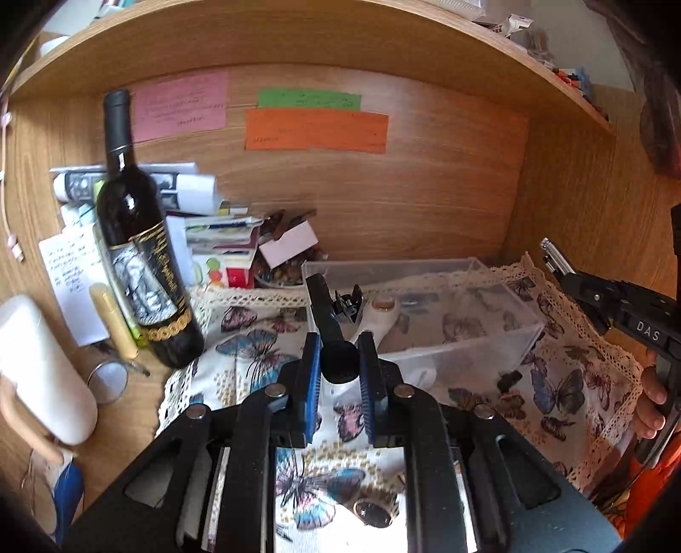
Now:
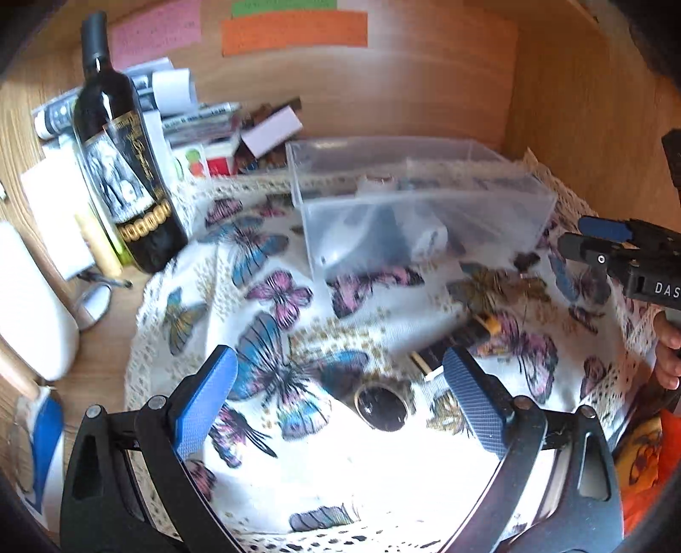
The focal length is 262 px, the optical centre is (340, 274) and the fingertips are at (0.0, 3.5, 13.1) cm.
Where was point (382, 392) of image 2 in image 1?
[374, 505]
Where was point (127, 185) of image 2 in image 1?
[152, 296]
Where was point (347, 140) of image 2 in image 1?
[357, 263]
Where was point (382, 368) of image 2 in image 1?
[375, 482]
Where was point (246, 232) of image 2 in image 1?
[262, 348]
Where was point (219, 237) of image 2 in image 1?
[237, 350]
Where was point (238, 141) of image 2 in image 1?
[255, 252]
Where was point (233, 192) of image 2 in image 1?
[248, 302]
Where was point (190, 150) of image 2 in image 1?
[210, 258]
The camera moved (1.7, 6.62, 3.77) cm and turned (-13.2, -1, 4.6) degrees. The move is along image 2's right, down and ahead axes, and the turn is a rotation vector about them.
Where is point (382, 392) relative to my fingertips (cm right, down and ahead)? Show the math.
Match in image 1: (374, 505)
Lens distortion: too large to triangulate
Depth ≈ 14.5 cm
Right of the camera ≈ 2.5 cm
Down from the camera ≈ 7.1 cm
From the fingertips = (right, down, depth) - fingertips = (2.5, 7.1, 14.5) - (0.0, 3.5, 13.1) = (2.5, 3.6, 1.4) cm
Between the fingers? no
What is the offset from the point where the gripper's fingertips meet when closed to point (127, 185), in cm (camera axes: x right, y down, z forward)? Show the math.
Match in image 1: (152, 296)
Lens distortion: too large to triangulate
Depth ≈ 16.2 cm
Right of the camera ≈ -18.7 cm
Down from the camera ≈ -7.8 cm
From the fingertips = (right, down, depth) - fingertips = (-18.7, -7.8, 16.2) - (0.0, 3.5, 13.1) = (-18.7, -11.3, 3.1) cm
Between the fingers? no
